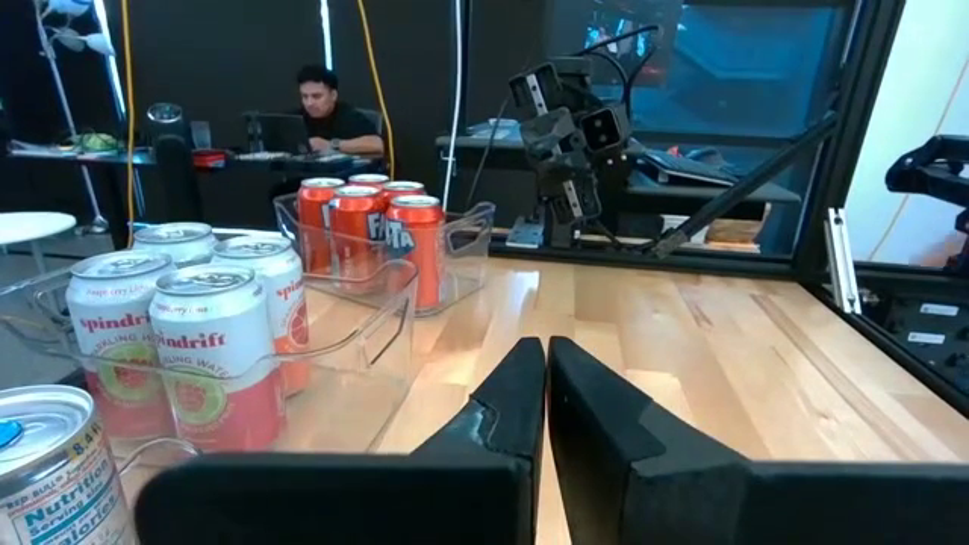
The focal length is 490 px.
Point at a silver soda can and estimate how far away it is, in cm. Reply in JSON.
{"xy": [112, 279], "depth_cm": 30.4}
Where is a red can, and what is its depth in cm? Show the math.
Pixel: (415, 214)
Edge pixels: (389, 252), (442, 252)
Apparent size = 442 - 389 = 53 px
Actual size ~ 5.7 cm
Depth = focal length * actual size / apparent size = 490 * 5.7 / 53 = 52.7 cm
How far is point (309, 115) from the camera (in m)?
2.797
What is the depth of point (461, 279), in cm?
62.3
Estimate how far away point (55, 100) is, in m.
3.091
